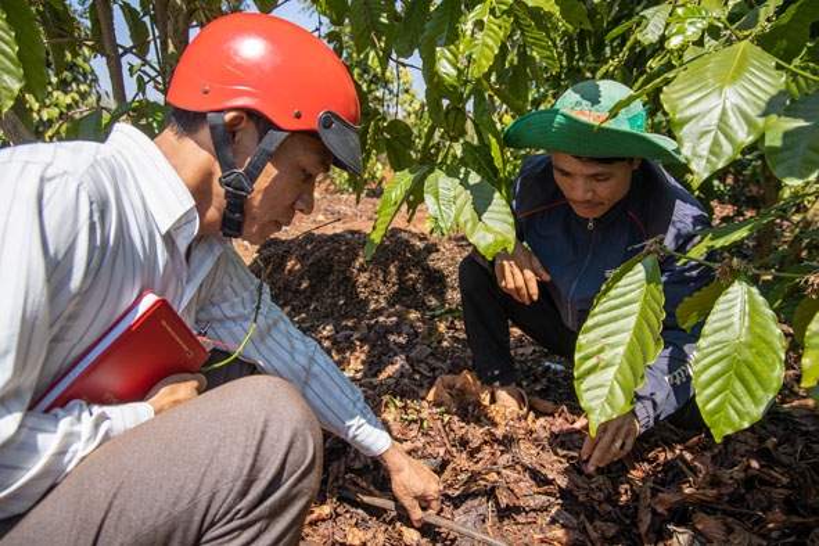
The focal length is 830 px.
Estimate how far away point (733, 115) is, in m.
0.921
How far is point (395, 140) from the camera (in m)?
1.736
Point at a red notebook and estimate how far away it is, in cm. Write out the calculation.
Location: (129, 358)
Edge pixels: (32, 409), (186, 326)
Size in pixels = sqrt((186 - 32)**2 + (409 - 326)**2) = 175 px
Real size ~ 25.0 cm
Depth = focal length * real size / size in pixels = 830 * 25.0 / 175 = 118.6 cm
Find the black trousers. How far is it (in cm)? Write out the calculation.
Location: (525, 318)
Edge pixels: (462, 295), (700, 428)
Size in pixels = sqrt((700 - 462)**2 + (428 - 295)**2) = 273 px
Real size ~ 59.2 cm
Depth = focal length * real size / size in pixels = 830 * 59.2 / 273 = 180.0 cm
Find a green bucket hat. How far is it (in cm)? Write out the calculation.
Location: (592, 126)
Edge pixels: (512, 122), (676, 144)
Size in pixels = sqrt((676 - 512)**2 + (144 - 122)**2) = 165 px
Real size ~ 30.0 cm
Depth = focal length * real size / size in pixels = 830 * 30.0 / 165 = 150.9 cm
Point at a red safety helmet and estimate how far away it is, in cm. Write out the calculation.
Location: (272, 79)
Edge pixels: (187, 46), (359, 117)
Size in pixels = sqrt((359 - 187)**2 + (117 - 46)**2) = 186 px
Real size ~ 28.1 cm
Depth = focal length * real size / size in pixels = 830 * 28.1 / 186 = 125.4 cm
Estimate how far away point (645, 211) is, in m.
1.640
